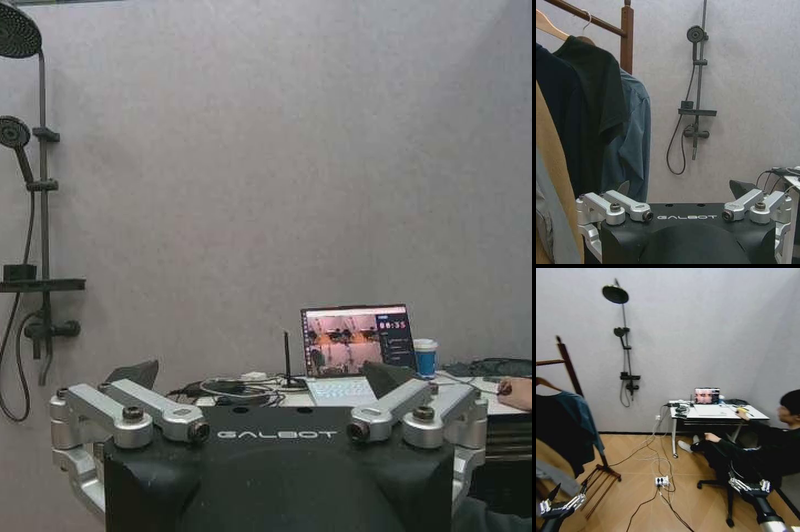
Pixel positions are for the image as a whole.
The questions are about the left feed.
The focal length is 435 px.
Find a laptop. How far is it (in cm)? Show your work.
Location: (355, 344)
Edge pixels: (305, 359), (412, 351)
Apparent size = sqrt((412 - 305)^2 + (359 - 351)^2) = 107 px
Physical size ≈ 34.0 cm
Distance = focal length * physical size / apparent size = 435 * 34.0 / 107 = 138.2 cm
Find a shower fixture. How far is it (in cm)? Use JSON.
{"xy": [44, 227], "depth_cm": 156.2}
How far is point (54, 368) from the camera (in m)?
1.601
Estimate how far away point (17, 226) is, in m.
1.622
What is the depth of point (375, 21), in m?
1.621
